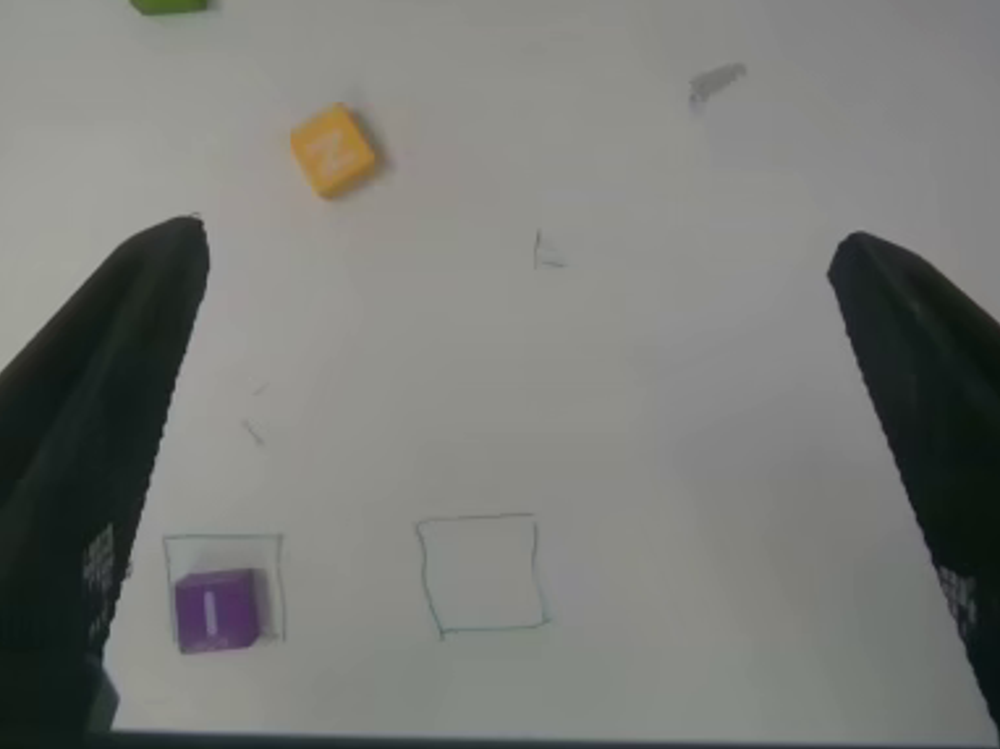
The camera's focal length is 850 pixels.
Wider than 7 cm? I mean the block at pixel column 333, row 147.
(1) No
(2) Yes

1

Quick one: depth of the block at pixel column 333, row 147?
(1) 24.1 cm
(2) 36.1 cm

2

